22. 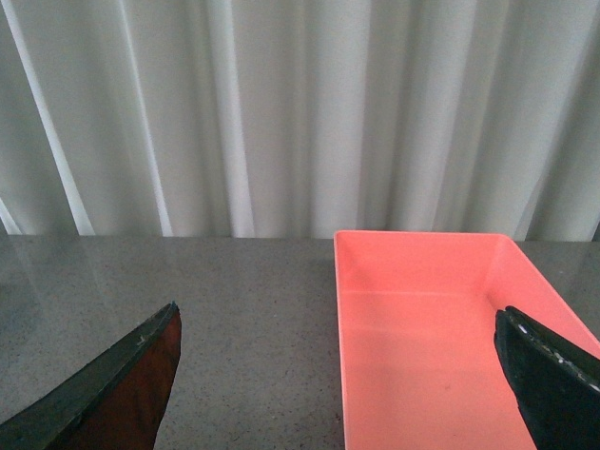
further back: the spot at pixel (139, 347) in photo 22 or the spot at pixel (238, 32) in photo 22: The spot at pixel (238, 32) in photo 22
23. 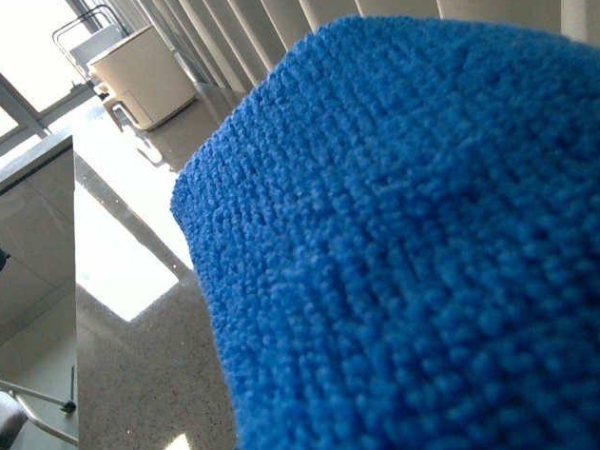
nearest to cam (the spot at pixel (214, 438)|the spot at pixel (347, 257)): The spot at pixel (347, 257)
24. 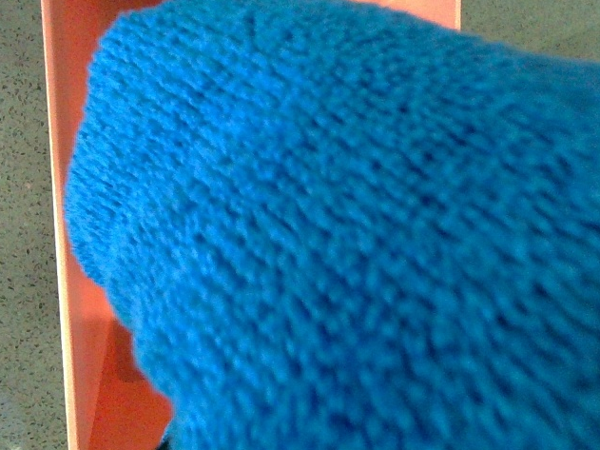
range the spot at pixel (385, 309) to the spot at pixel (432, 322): 10 millimetres
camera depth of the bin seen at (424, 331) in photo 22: 505 millimetres
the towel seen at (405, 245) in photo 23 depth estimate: 63 millimetres
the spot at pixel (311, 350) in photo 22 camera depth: 481 millimetres
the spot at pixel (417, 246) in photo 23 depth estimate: 62 millimetres
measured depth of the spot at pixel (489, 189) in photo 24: 91 millimetres
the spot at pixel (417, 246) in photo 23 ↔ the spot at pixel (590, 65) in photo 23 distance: 48 millimetres
